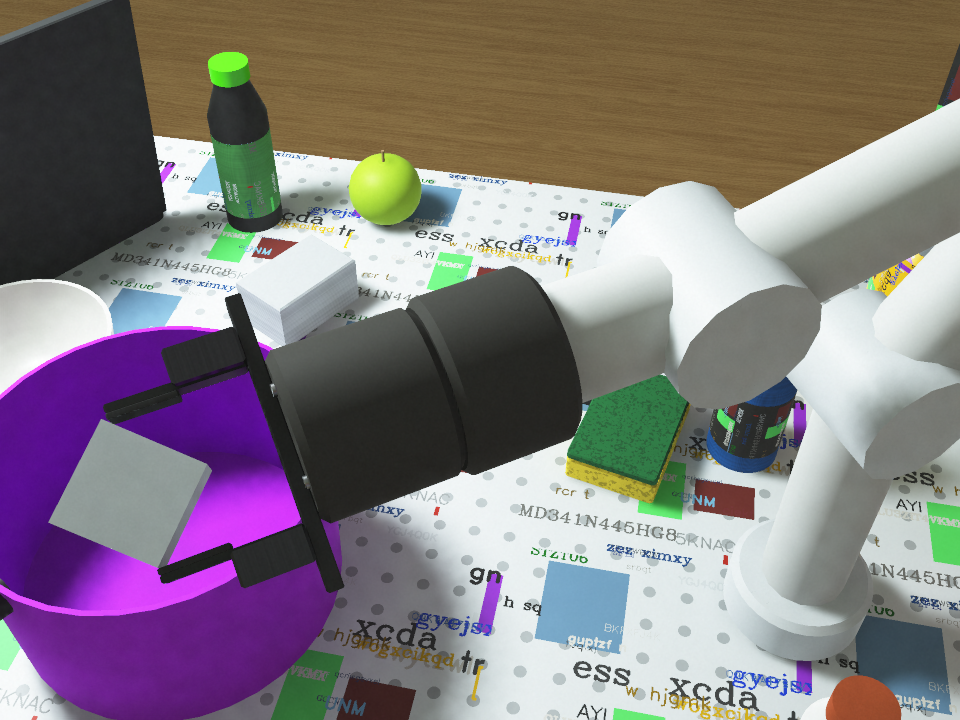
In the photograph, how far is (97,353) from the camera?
632 millimetres

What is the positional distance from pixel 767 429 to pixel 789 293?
313mm

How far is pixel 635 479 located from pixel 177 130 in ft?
5.658

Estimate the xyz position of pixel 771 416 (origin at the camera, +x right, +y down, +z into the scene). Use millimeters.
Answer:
(185, 36, 669)

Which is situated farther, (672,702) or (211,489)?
(211,489)

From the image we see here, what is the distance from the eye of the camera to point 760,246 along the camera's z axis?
0.395 metres

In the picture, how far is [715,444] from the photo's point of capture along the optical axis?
70.9 cm

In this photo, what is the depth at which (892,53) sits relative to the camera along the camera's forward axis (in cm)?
239.2

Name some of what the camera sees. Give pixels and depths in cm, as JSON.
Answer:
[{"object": "pot", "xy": [60, 567], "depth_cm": 64.7}, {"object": "block", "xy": [299, 290], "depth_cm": 77.4}]

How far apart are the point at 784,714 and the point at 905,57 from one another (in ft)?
7.047

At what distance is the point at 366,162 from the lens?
2.847 ft

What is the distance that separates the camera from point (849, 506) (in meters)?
0.531

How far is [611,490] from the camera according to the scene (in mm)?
694

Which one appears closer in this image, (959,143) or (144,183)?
(959,143)

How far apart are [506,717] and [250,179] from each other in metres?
0.477

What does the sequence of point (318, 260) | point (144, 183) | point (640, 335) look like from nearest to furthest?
point (640, 335), point (318, 260), point (144, 183)

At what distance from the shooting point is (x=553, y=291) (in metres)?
0.390

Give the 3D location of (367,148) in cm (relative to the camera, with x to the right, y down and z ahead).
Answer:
(-22.5, -42.3, 210.8)
